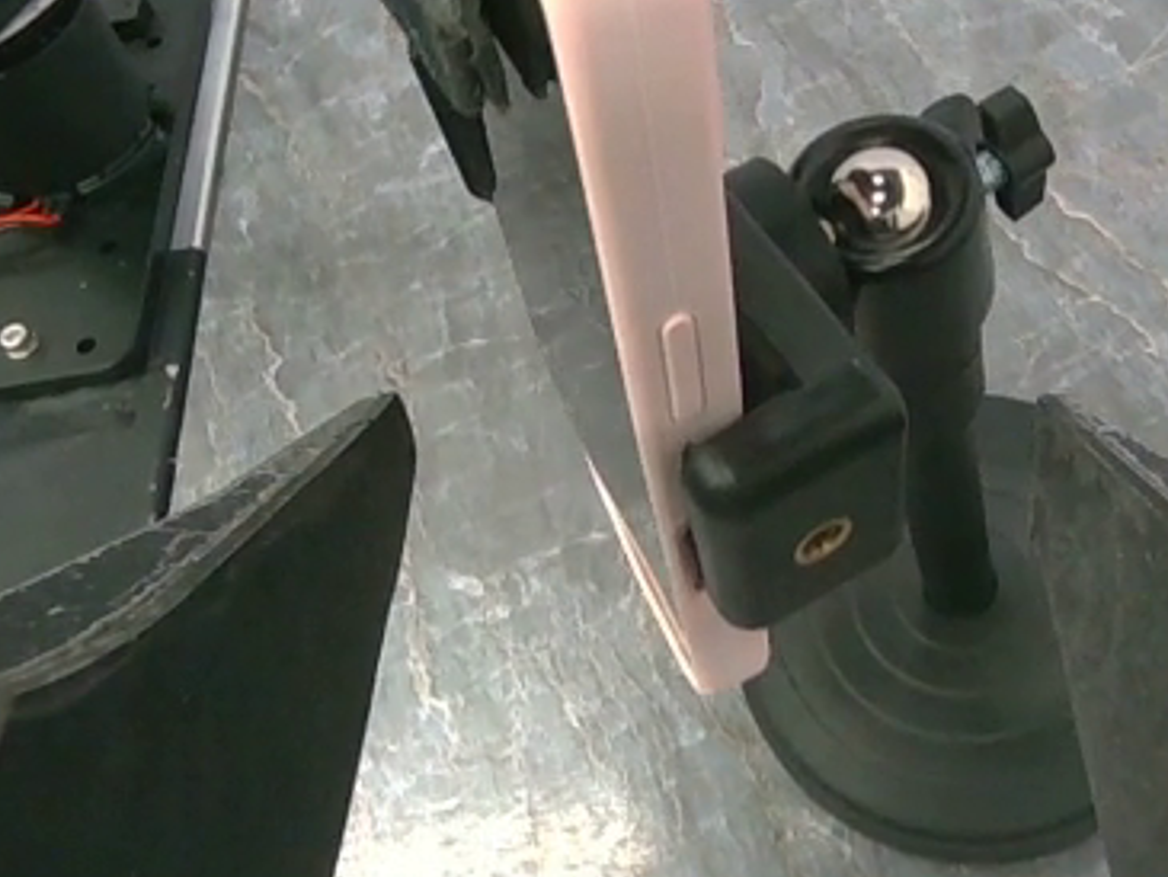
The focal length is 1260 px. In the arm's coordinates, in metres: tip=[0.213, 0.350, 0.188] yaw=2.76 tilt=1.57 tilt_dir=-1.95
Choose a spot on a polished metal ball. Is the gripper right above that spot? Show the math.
Polished metal ball: at (881, 180)
Where the gripper would land: (720, 436)
Offset right in the image ≈ 0.022 m
Offset up in the image ≈ 0.035 m
Image right, in the arm's axes = (cos(yaw), sin(yaw)) = (cos(2.76), sin(2.76)) = (-0.928, 0.372)
Image up, in the arm's axes = (-sin(yaw), cos(yaw)) = (-0.372, -0.928)
Move = offset right × image right + offset up × image up = 0.022 × (-0.928, 0.372) + 0.035 × (-0.372, -0.928) = (-0.033, -0.024) m
Target = tip + move = (0.213, 0.350) + (-0.033, -0.024) = (0.180, 0.326) m
Length of the move = √((-0.033)² + (-0.024)²) = 0.041 m
Lined up (within 0.02 m)? 0.041 ≥ 0.02, so no
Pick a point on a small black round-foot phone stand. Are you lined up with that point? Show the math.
Small black round-foot phone stand: at (916, 721)
Where the gripper would land: (720, 436)
Offset right in the image ≈ 0.034 m
Offset up in the image ≈ 0.021 m (measured parallel to the ground, though from here the point appears below the landing spot)
Image right, in the arm's axes = (cos(yaw), sin(yaw)) = (cos(2.76), sin(2.76)) = (-0.928, 0.372)
Image up, in the arm's axes = (-sin(yaw), cos(yaw)) = (-0.372, -0.928)
Move = offset right × image right + offset up × image up = 0.034 × (-0.928, 0.372) + 0.021 × (-0.372, -0.928) = (-0.039, -0.007) m
Target = tip + move = (0.213, 0.350) + (-0.039, -0.007) = (0.174, 0.343) m
Length of the move = √((-0.039)² + (-0.007)²) = 0.040 m
Lined up (within 0.02 m)? 0.040 ≥ 0.02, so no
